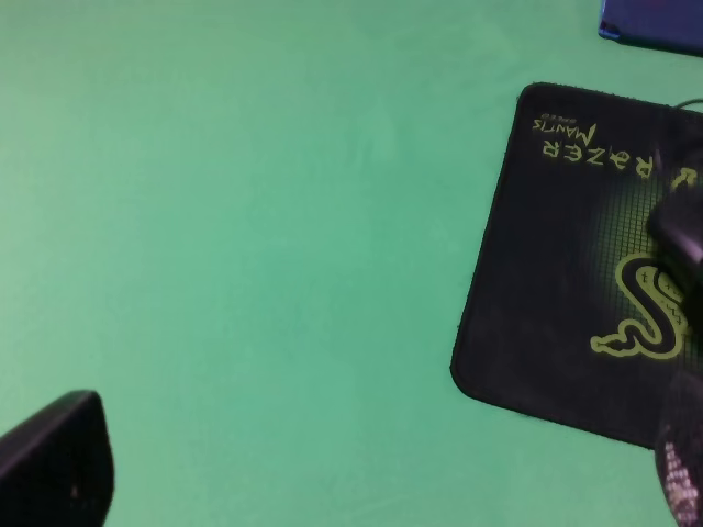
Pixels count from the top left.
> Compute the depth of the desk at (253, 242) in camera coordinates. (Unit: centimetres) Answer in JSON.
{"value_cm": 41.8}
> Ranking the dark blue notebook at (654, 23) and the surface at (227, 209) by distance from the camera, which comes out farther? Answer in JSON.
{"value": "dark blue notebook at (654, 23)"}
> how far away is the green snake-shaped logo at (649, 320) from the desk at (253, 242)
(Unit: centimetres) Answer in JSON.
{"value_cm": 23.9}
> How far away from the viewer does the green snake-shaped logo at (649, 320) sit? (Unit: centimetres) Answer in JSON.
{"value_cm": 38.3}
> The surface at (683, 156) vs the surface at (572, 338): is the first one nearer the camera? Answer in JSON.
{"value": false}
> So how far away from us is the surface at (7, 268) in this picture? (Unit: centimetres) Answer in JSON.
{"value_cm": 41.2}
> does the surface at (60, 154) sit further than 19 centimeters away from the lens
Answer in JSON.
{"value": true}
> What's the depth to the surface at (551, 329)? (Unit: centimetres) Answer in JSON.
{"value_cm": 38.1}
